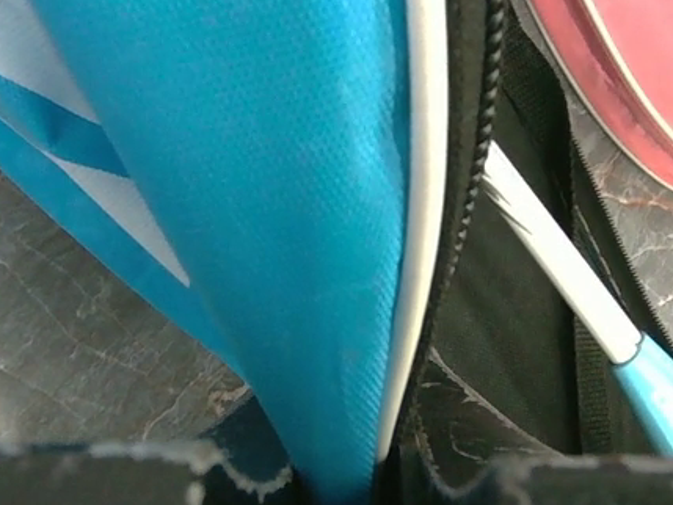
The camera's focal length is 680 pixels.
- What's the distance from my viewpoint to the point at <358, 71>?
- 6.0 cm
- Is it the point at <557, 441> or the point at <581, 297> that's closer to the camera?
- the point at <581, 297>
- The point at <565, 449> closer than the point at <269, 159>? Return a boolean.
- false
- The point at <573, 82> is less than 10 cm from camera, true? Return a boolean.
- false
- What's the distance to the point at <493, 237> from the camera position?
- 24.0 cm
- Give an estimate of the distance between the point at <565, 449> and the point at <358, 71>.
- 21.6 cm
